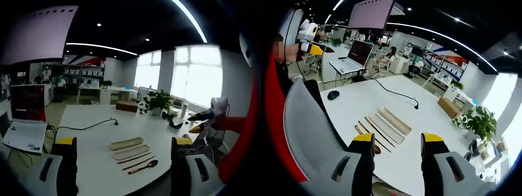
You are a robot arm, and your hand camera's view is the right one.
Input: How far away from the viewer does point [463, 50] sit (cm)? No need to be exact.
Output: It's 371 centimetres away.
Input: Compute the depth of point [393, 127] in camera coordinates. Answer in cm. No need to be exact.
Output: Looks like 48 centimetres.
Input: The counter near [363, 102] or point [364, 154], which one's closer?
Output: Looks like point [364, 154].
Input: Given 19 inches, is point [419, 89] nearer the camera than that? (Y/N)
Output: N
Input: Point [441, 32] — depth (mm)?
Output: Approximately 3043 millimetres.
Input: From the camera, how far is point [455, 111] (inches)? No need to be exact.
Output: About 30 inches.
